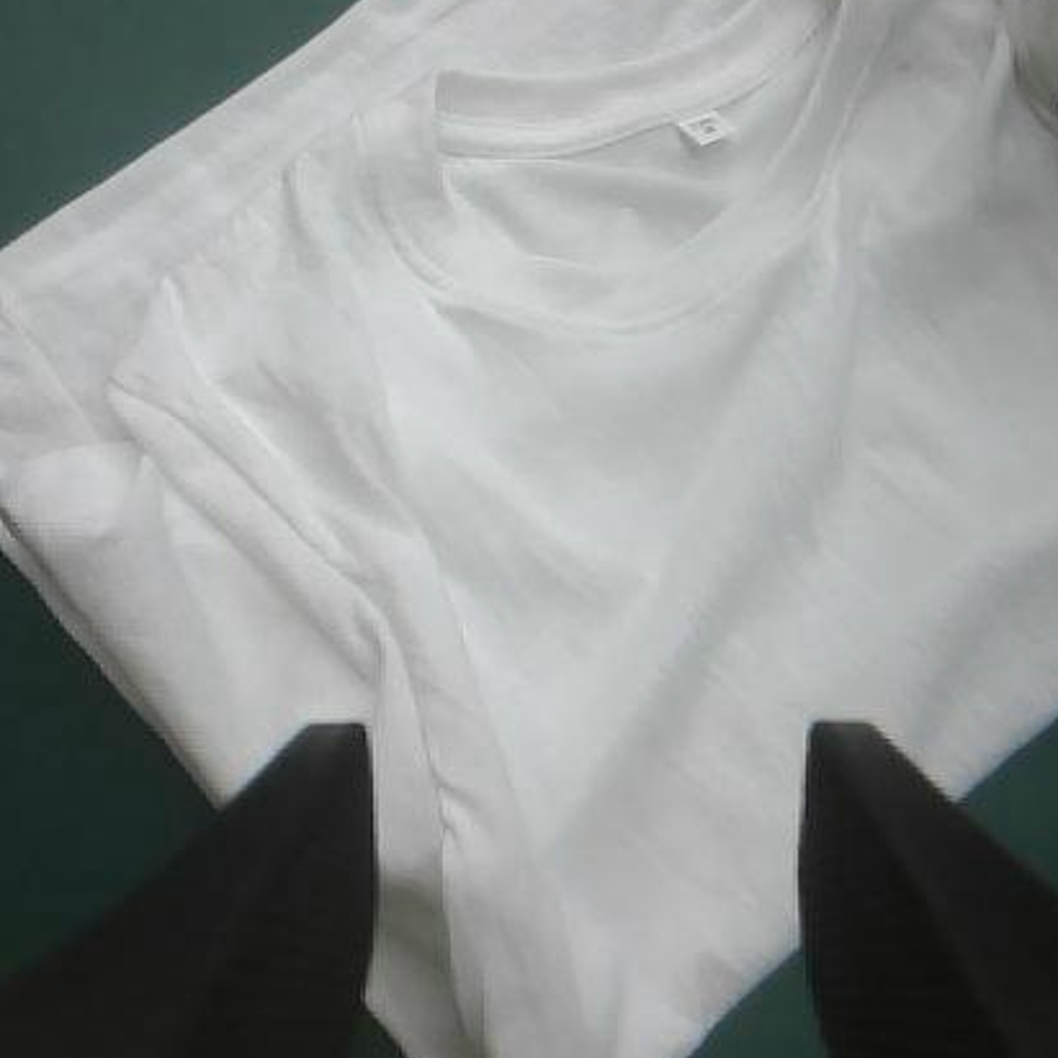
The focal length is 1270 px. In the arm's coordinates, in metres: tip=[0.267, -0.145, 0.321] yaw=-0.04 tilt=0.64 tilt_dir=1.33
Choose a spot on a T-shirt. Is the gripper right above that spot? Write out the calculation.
T-shirt: pixel (855, 438)
Where the gripper would land: (479, 821)
Error right in the image ≈ 0.120 m
Error up in the image ≈ 0.112 m
Image right, in the arm's axes = (cos(yaw), sin(yaw)) = (cos(-0.04), sin(-0.04)) = (0.999, -0.040)
Image up, in the arm's axes = (-sin(yaw), cos(yaw)) = (0.040, 0.999)
Move = error right × image right + error up × image up = 0.120 × (0.999, -0.040) + 0.112 × (0.040, 0.999) = (0.124, 0.107) m
Target = tip + move = (0.267, -0.145) + (0.124, 0.107) = (0.391, -0.038) m
Length of the move = √(0.124² + 0.107²) = 0.164 m
Lined up (within 0.02 m)? 0.164 ≥ 0.02, so no
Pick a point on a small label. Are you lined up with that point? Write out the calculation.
Small label: pixel (698, 135)
Where the gripper would land: (479, 821)
Error right in the image ≈ 0.075 m
Error up in the image ≈ 0.213 m
Image right, in the arm's axes = (cos(yaw), sin(yaw)) = (cos(-0.04), sin(-0.04)) = (0.999, -0.040)
Image up, in the arm's axes = (-sin(yaw), cos(yaw)) = (0.040, 0.999)
Move = error right × image right + error up × image up = 0.075 × (0.999, -0.040) + 0.213 × (0.040, 0.999) = (0.083, 0.210) m
Target = tip + move = (0.267, -0.145) + (0.083, 0.210) = (0.350, 0.065) m
Length of the move = √(0.083² + 0.210²) = 0.226 m
Lined up (within 0.02 m)? 0.226 ≥ 0.02, so no
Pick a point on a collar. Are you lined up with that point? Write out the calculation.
Collar: pixel (624, 315)
Where the gripper would land: (479, 821)
Error right in the image ≈ 0.048 m
Error up in the image ≈ 0.150 m
Image right, in the arm's axes = (cos(yaw), sin(yaw)) = (cos(-0.04), sin(-0.04)) = (0.999, -0.040)
Image up, in the arm's axes = (-sin(yaw), cos(yaw)) = (0.040, 0.999)
Move = error right × image right + error up × image up = 0.048 × (0.999, -0.040) + 0.150 × (0.040, 0.999) = (0.054, 0.148) m
Target = tip + move = (0.267, -0.145) + (0.054, 0.148) = (0.321, 0.003) m
Length of the move = √(0.054² + 0.148²) = 0.158 m
Lined up (within 0.02 m)? 0.158 ≥ 0.02, so no
